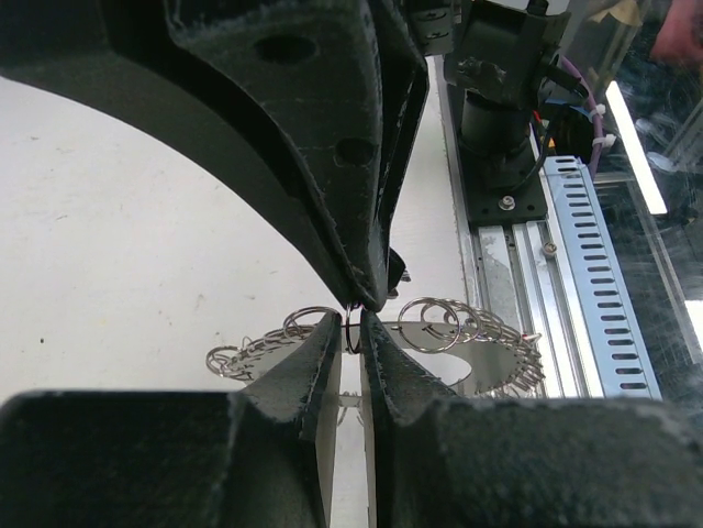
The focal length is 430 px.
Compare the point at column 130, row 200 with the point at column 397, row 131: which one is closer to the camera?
the point at column 397, row 131
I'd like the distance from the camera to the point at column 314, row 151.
3.3 in
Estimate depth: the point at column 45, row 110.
21.8 in
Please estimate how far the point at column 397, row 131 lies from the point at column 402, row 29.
1.3 in
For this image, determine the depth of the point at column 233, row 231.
16.6 in
